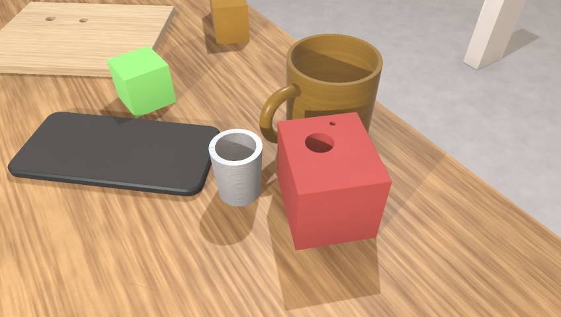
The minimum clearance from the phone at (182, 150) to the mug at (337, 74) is 47 mm.
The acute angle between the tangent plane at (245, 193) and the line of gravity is 3 degrees.
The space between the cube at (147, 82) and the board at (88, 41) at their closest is 16 mm.
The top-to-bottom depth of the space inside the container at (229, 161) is 41 mm.
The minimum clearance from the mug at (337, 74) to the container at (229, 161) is 14 mm.
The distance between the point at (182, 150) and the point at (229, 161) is 79 mm.
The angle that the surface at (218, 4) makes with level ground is 1 degree.
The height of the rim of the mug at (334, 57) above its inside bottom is 70 mm.
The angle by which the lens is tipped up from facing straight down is 45 degrees.
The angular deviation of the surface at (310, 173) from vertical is 90 degrees.
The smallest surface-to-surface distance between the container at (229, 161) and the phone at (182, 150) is 12 mm.
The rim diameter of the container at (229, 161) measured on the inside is 29 mm.
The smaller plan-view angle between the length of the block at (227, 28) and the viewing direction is 12 degrees.
